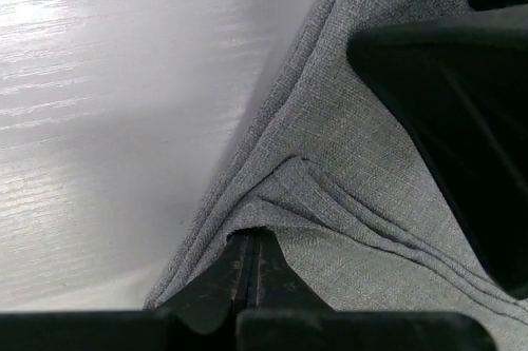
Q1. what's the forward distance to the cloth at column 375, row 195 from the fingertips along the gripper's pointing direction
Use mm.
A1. about 23 millimeters

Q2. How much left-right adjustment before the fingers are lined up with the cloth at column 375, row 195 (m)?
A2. 0.048 meters right

